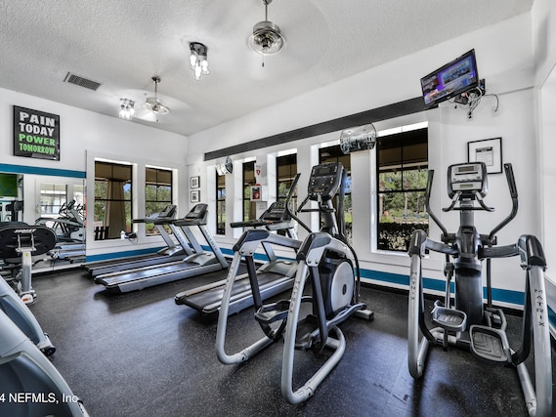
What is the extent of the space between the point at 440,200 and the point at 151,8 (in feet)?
13.3

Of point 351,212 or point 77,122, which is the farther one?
point 77,122

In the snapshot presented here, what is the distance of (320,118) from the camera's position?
441cm

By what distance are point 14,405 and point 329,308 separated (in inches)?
78.3

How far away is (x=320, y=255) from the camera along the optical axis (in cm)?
178

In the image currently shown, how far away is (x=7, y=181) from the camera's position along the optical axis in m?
4.54

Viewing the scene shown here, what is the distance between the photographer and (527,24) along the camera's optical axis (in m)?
2.68

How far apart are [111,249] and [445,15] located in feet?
23.4

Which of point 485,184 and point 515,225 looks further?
point 515,225

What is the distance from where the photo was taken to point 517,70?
271 cm

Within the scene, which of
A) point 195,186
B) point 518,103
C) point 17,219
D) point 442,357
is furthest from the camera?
point 195,186

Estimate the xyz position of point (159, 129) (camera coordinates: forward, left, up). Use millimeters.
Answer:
(6600, 3112, 2092)

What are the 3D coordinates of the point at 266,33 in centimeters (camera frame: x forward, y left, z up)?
(261, 12, 184)

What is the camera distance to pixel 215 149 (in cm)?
633

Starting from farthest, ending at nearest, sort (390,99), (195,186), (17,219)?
(195,186)
(17,219)
(390,99)

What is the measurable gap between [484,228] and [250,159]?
4.43 meters

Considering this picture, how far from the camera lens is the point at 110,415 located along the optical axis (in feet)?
4.89

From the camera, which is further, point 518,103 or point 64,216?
point 64,216

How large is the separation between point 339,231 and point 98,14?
11.7ft

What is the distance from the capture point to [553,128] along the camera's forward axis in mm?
2412

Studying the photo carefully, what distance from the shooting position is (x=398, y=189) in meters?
3.78

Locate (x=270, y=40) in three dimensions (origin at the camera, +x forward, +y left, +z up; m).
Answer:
(2.70, 0.08, 1.83)

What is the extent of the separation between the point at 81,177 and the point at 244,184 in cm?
344
